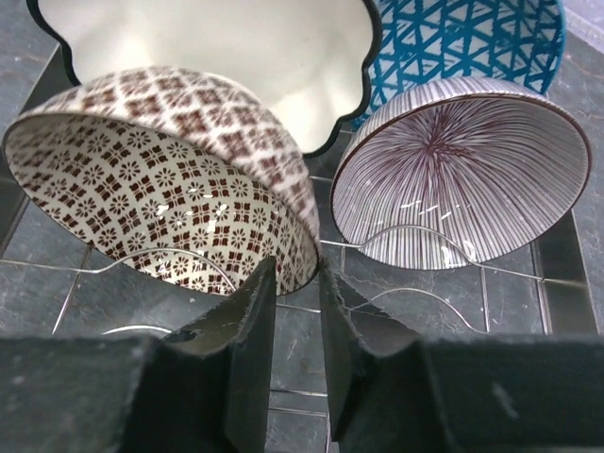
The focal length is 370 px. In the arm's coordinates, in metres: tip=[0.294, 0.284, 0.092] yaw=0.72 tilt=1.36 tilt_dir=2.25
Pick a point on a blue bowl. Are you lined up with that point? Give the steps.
Blue bowl: pixel (508, 40)
Where the gripper would land if lowered vertically: (297, 269)
Gap right in the image ≈ 0.121 m
Gap up in the image ≈ 0.141 m
Image right, in the arm's axes = (cos(yaw), sin(yaw)) = (cos(0.72), sin(0.72)) = (0.752, 0.659)
Image up, in the arm's axes = (-sin(yaw), cos(yaw)) = (-0.659, 0.752)
Move = gap right · image right + gap up · image up = 0.121 · (0.752, 0.659) + 0.141 · (-0.659, 0.752) = (-0.002, 0.186) m
Target = tip + move = (0.294, 0.284) + (-0.002, 0.186) = (0.292, 0.470) m
Length of the move = √((-0.002)² + 0.186²) = 0.186 m
Lined up (within 0.02 m)? 0.186 ≥ 0.02, so no
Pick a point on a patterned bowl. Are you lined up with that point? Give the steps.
Patterned bowl: pixel (149, 158)
Where the gripper would land if lowered vertically: (297, 269)
Gap right in the image ≈ -0.068 m
Gap up in the image ≈ 0.053 m
Image right, in the arm's axes = (cos(yaw), sin(yaw)) = (cos(0.72), sin(0.72)) = (0.752, 0.659)
Image up, in the arm's axes = (-sin(yaw), cos(yaw)) = (-0.659, 0.752)
Move = gap right · image right + gap up · image up = -0.068 · (0.752, 0.659) + 0.053 · (-0.659, 0.752) = (-0.086, -0.005) m
Target = tip + move = (0.294, 0.284) + (-0.086, -0.005) = (0.208, 0.279) m
Length of the move = √((-0.086)² + (-0.005)²) = 0.086 m
Lined up (within 0.02 m)? 0.086 ≥ 0.02, so no
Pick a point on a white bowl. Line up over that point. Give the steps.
White bowl: pixel (303, 54)
Where the gripper would land if lowered vertically: (297, 269)
Gap right in the image ≈ 0.000 m
Gap up in the image ≈ 0.112 m
Image right, in the arm's axes = (cos(yaw), sin(yaw)) = (cos(0.72), sin(0.72)) = (0.752, 0.659)
Image up, in the arm's axes = (-sin(yaw), cos(yaw)) = (-0.659, 0.752)
Move = gap right · image right + gap up · image up = 0.000 · (0.752, 0.659) + 0.112 · (-0.659, 0.752) = (-0.074, 0.084) m
Target = tip + move = (0.294, 0.284) + (-0.074, 0.084) = (0.220, 0.368) m
Length of the move = √((-0.074)² + 0.084²) = 0.112 m
Lined up before the move (within 0.02 m)? 0.112 ≥ 0.02, so no
